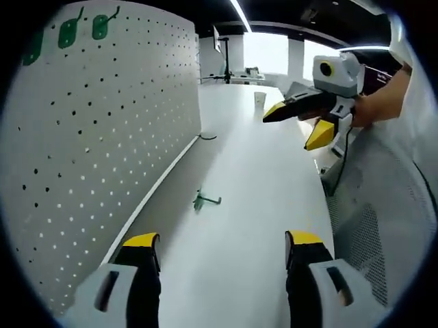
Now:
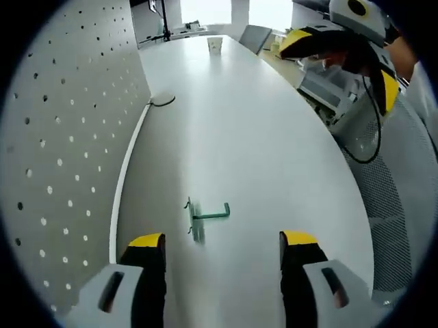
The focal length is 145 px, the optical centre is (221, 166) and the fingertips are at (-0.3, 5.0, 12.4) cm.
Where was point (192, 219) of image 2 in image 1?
[198, 198]
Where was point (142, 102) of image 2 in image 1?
[194, 132]
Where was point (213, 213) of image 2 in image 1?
[211, 199]
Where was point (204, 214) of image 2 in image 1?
[205, 198]
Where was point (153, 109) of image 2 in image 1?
[200, 140]
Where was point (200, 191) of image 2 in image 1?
[209, 188]
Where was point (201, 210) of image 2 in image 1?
[205, 197]
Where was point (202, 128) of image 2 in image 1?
[226, 158]
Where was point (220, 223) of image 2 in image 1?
[213, 206]
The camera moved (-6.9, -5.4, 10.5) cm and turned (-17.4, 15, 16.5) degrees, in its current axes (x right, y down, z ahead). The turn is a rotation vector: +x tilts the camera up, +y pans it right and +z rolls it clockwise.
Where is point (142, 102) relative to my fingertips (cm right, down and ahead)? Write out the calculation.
Match in image 1: (194, 132)
Lens distortion: too large to triangulate
Depth ≈ 23.2 cm
Right of the camera ≈ -15.3 cm
Down from the camera ≈ -12.6 cm
Offset = (right, down, depth) - fingertips = (-15.3, -12.6, 23.2) - (-0.3, 5.0, 12.4) = (-15.0, -17.6, 10.8) cm
Between the fingers? no
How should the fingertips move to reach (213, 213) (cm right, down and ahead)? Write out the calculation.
Match in image 1: (211, 199)
Lens distortion: small
Corrected for the turn = (211, 199) rotated by (17.4, -15, -16.5) degrees = (176, 162)
Parallax in y = 162 - 213 = -51 px
Pixels from centre = 162 - 166 = -4 px
Depth = (focal length × move down - pixels from centre × move ahead) / parallax = (145 × (-5.4) - (-4) × 10.5) / (-51) = (-783 - (-42)) / (-51) = -741 / (-51) = 14.5 cm
Right of the camera = (x - centre x) × depth / focal length = (213 - 221) × 14.5 / 145 = -0.8 cm
Down from the camera = (y - centre y) × depth / focal length = (213 - 166) × 14.5 / 145 = 4.7 cm
Offset = (right, down, depth) - fingertips = (-0.8, 4.7, 14.5) - (-0.3, 5.0, 12.4) = (-0.5, -0.3, 2.1) cm
Between the fingers? no
